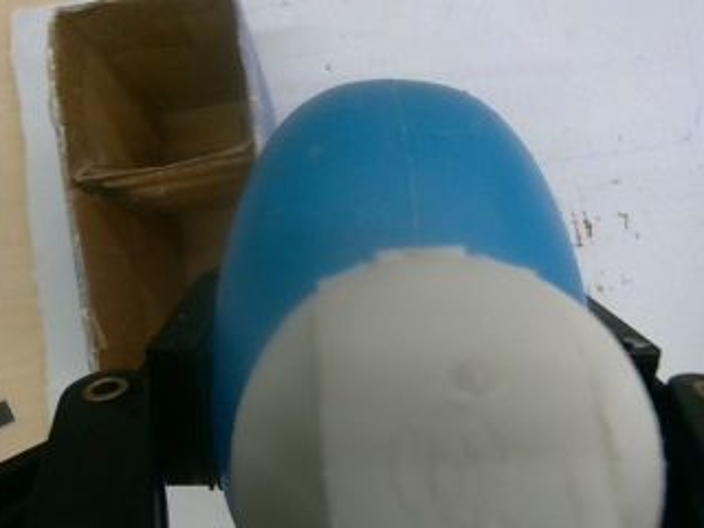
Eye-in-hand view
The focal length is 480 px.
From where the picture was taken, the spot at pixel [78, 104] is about 263 mm away.
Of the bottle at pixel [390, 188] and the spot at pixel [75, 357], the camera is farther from the spot at pixel [75, 357].
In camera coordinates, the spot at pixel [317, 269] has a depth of 77 mm.
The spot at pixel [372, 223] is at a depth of 79 mm.
